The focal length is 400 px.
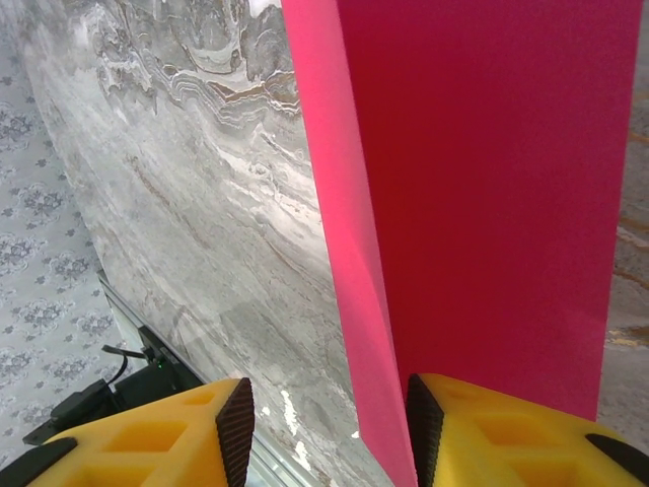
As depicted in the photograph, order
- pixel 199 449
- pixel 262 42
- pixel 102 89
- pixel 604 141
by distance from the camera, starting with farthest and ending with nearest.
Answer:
pixel 102 89 > pixel 262 42 > pixel 604 141 > pixel 199 449

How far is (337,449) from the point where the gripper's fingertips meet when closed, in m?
0.17

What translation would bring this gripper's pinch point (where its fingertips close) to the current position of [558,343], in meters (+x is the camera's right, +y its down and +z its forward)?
(0.060, -0.009, 0.010)

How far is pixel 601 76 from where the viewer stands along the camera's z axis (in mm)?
78

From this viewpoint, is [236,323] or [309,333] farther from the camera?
[236,323]

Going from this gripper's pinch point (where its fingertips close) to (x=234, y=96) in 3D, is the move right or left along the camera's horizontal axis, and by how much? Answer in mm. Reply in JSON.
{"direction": "left", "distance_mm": 41}

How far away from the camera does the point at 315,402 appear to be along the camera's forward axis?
9.10 inches

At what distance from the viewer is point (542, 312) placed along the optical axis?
0.337ft

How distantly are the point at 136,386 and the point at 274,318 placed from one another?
30.2 cm

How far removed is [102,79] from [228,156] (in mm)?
169

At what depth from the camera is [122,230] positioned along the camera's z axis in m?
0.42

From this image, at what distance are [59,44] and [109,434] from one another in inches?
15.47

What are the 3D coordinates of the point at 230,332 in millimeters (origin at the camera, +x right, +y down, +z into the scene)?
(-71, 66, 294)

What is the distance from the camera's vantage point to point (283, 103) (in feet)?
0.50

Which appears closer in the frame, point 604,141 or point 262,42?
point 604,141

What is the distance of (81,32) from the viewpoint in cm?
28.7

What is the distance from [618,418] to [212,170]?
198mm

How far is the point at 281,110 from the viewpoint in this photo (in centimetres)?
15.4

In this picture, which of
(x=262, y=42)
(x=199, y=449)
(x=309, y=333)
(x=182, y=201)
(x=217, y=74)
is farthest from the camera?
(x=182, y=201)

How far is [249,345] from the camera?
10.79 inches

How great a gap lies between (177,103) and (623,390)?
0.743 ft

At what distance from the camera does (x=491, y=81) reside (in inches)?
3.46

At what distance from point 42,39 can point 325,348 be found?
401 mm

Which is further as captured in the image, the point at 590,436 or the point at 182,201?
the point at 182,201

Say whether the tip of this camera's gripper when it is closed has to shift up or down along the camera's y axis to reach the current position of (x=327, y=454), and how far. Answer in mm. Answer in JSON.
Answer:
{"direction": "down", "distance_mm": 97}

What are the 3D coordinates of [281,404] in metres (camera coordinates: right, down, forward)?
(-0.031, 0.111, 0.274)

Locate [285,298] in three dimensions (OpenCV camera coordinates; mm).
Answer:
(-21, 29, 210)
